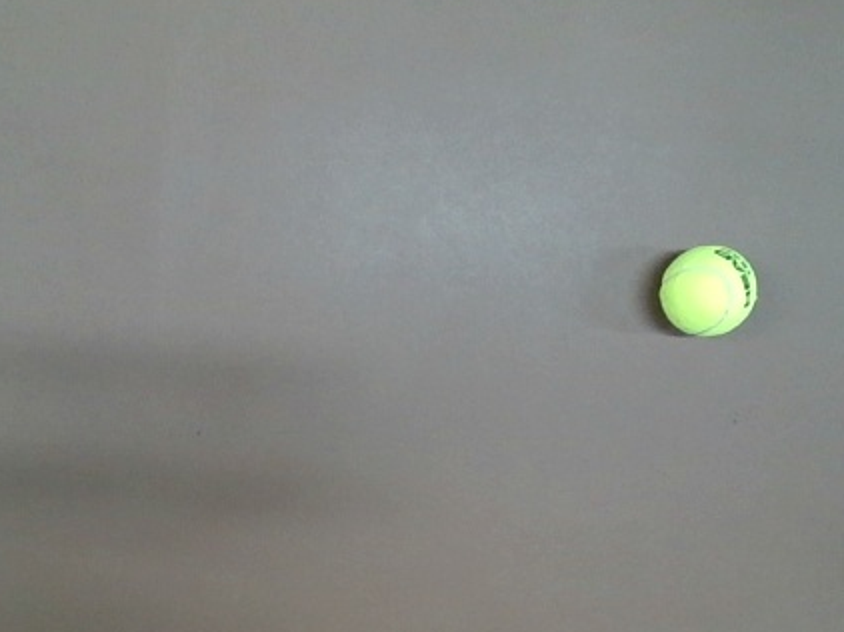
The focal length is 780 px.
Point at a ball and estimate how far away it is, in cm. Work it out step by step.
Position in the image: (711, 281)
Opposite edges: (709, 247), (709, 335)
Size in pixels = 335 - 247 = 88 px
Physical size ≈ 6.4 cm
Depth = focal length * physical size / size in pixels = 780 * 6.4 / 88 = 56.7 cm
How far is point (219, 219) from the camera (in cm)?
57.9
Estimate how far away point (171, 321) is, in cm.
59.2
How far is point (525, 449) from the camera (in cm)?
62.8
